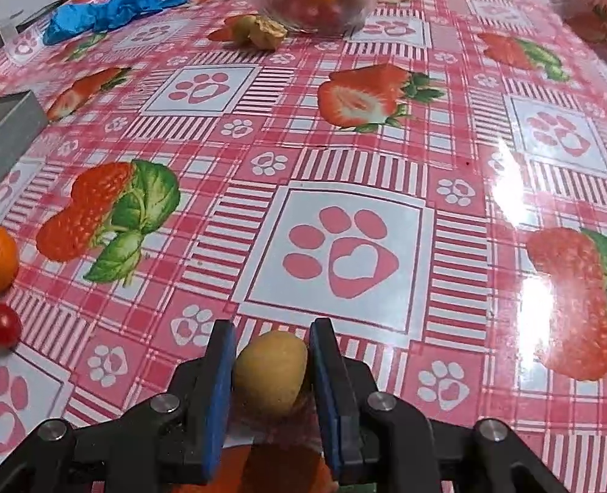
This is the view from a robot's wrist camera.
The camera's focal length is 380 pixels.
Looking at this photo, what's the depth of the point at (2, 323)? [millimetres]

Around 128 mm.

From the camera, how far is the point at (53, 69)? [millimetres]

Around 341 mm.

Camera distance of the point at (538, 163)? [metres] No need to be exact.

Around 0.18 m.

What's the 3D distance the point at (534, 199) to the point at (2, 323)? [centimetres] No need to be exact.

Around 27 cm.

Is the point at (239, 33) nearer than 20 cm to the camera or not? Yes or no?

No.

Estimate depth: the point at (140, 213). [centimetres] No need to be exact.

Around 18 cm.

